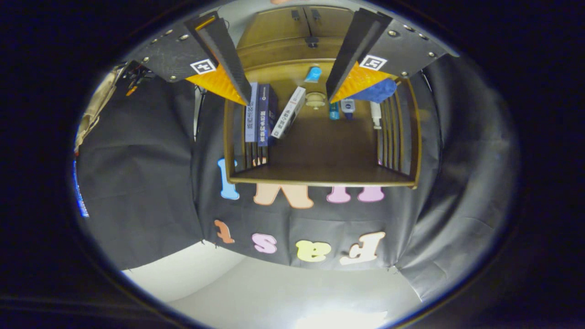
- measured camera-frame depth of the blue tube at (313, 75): 38.1 centimetres
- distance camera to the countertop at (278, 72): 40.4 centimetres
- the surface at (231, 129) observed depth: 42.5 centimetres
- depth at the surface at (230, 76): 8.6 centimetres
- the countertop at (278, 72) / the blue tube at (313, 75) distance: 11.3 centimetres
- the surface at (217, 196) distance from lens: 100.8 centimetres
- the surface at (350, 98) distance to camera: 52.7 centimetres
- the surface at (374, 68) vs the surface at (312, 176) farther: The surface at (312, 176)
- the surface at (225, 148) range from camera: 41.4 centimetres
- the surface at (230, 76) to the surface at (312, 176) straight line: 39.5 centimetres
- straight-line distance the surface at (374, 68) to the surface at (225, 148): 42.5 centimetres
